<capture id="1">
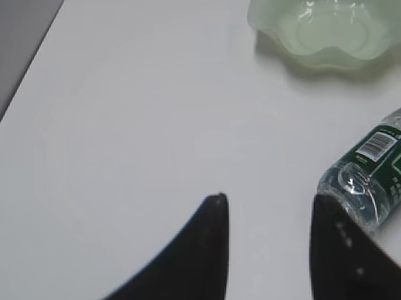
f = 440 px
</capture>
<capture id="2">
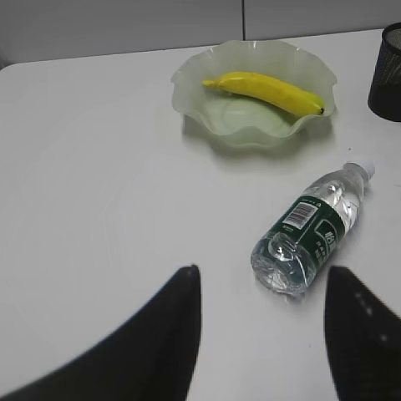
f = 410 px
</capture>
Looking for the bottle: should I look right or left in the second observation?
right

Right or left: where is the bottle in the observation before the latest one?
right

